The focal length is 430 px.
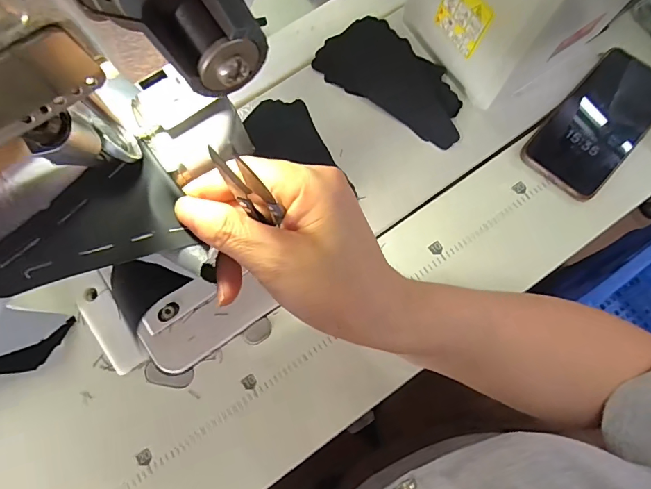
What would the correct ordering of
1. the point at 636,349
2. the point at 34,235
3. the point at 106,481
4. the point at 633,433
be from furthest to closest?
the point at 106,481 > the point at 636,349 > the point at 633,433 > the point at 34,235

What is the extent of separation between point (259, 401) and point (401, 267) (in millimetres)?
166

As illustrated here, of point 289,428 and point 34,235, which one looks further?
point 289,428

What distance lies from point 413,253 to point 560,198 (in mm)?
145

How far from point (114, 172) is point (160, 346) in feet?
0.671

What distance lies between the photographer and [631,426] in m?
0.248

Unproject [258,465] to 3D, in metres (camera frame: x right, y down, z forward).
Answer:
(-0.053, 0.177, 0.351)

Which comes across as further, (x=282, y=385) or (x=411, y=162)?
(x=411, y=162)

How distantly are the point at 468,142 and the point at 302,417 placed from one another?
289 millimetres

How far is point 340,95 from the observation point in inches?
16.22

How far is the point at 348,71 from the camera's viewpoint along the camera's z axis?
1.352ft

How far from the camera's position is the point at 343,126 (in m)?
0.407

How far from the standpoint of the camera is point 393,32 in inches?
16.30

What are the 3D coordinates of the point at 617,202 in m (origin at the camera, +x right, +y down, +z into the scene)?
(0.262, -0.038, 0.374)

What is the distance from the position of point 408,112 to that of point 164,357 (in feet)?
1.028

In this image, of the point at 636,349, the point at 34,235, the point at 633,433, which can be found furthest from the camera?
the point at 636,349

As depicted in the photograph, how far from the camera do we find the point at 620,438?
0.840ft

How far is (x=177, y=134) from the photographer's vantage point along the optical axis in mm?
218

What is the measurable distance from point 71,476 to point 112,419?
0.165ft

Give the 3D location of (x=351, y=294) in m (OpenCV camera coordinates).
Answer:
(0.012, 0.023, 0.200)

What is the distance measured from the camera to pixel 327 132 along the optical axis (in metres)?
0.406

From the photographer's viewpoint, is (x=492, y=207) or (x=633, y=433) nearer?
(x=633, y=433)

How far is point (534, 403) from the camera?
28.4cm
